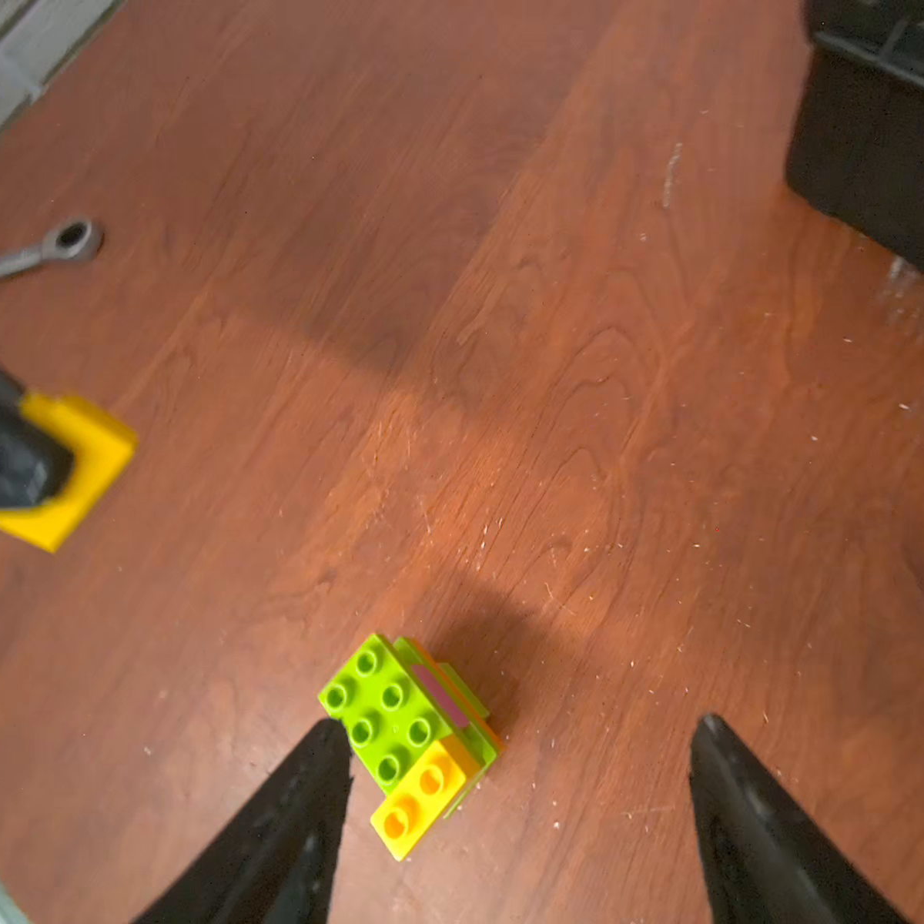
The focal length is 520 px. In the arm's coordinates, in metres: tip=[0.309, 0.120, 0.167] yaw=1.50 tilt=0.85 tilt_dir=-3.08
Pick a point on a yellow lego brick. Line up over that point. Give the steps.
Yellow lego brick: at (446, 768)
Going straight down, the gripper lands at: (574, 702)
Gap right in the picture ≈ -0.038 m
Gap up in the picture ≈ -0.017 m
Picture right, in the arm's axes = (cos(yaw), sin(yaw)) = (cos(1.50), sin(1.50)) = (0.071, 0.997)
Picture up, in the arm's axes = (-sin(yaw), cos(yaw)) = (-0.997, 0.071)
Move = gap right · picture right + gap up · picture up = -0.038 · (0.071, 0.997) + (-0.017) · (-0.997, 0.071) = (0.014, -0.039) m
Goal = tip + move = (0.309, 0.120) + (0.014, -0.039) = (0.323, 0.081) m
Distance to move = √(0.014² + (-0.039)²) = 0.041 m
Lined up already (within 0.02 m)? 0.041 ≥ 0.02, so no
